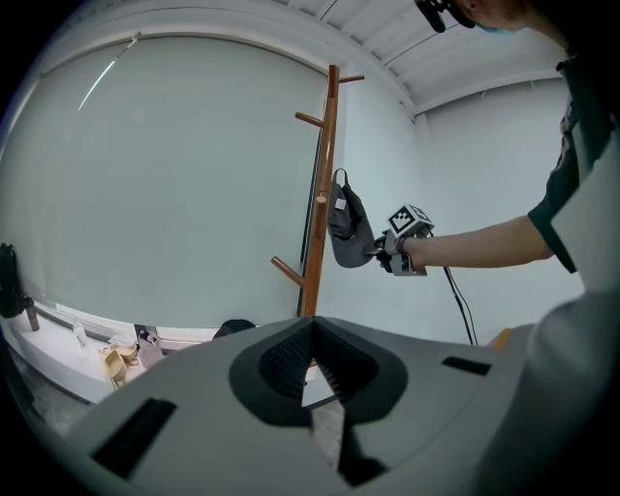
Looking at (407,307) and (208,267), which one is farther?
(407,307)

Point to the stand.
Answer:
(319, 213)

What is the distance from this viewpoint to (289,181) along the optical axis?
756 mm

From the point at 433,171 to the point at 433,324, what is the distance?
1.35 meters

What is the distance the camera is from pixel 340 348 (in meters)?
0.07

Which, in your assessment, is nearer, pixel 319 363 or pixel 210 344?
pixel 210 344

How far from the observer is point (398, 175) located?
0.89 m

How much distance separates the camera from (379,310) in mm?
875

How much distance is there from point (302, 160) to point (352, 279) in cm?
73.3

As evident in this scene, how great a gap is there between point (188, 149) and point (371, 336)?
924 mm

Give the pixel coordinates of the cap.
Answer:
(344,228)

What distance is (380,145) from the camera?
0.79 metres

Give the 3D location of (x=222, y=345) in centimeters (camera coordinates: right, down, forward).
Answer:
(-4.6, 5.1, 6.1)

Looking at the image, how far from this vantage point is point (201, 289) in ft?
1.95

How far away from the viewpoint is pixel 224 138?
22.46 inches

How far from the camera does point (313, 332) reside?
9.8 cm

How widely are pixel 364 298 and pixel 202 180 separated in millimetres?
1058

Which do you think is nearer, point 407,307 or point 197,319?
point 197,319

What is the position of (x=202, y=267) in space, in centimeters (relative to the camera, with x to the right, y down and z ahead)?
(-50.6, 9.5, 59.3)
